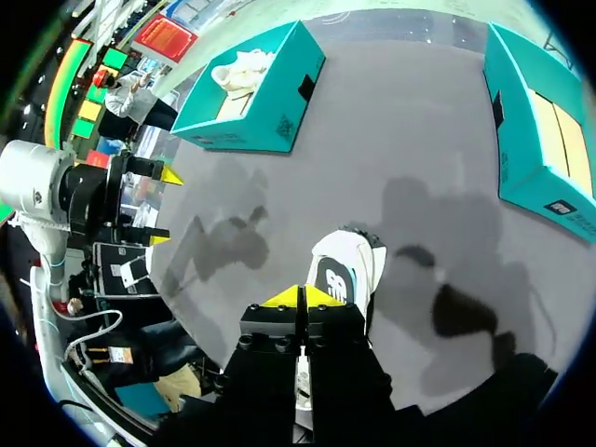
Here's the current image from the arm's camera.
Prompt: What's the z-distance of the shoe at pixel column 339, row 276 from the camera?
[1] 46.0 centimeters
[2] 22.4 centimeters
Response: 2

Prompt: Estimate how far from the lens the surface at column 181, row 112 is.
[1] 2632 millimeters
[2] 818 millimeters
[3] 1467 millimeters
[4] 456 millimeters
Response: 4

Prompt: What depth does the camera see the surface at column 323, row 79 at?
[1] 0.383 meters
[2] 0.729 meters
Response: 1

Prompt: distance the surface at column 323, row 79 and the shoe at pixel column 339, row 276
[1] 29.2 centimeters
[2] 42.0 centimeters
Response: 2

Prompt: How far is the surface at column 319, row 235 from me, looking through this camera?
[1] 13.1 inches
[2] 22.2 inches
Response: 1

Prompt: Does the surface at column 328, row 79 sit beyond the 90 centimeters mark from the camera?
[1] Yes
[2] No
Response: 2

